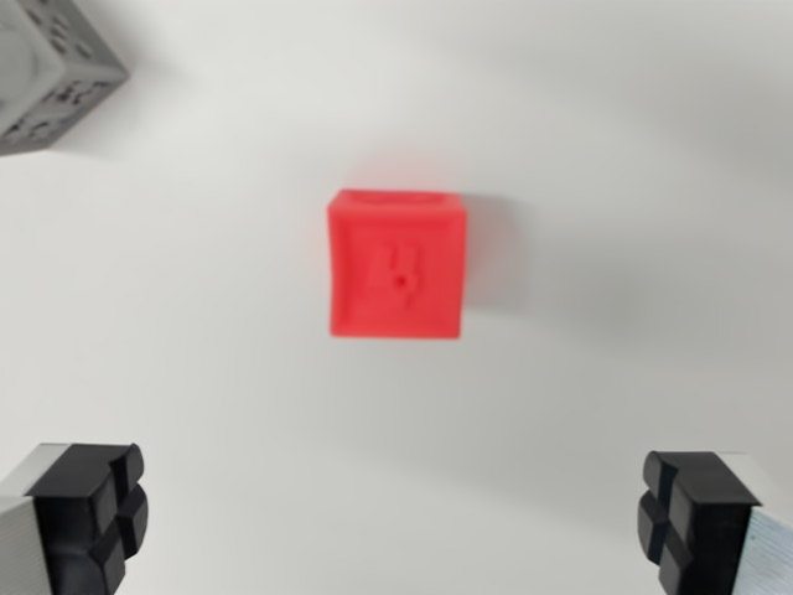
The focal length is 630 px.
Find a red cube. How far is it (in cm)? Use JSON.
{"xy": [398, 242], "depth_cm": 24.9}
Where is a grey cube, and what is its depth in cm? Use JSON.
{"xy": [58, 68], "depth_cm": 22.5}
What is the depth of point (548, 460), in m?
0.328
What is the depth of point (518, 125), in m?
0.279
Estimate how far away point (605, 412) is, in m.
0.320
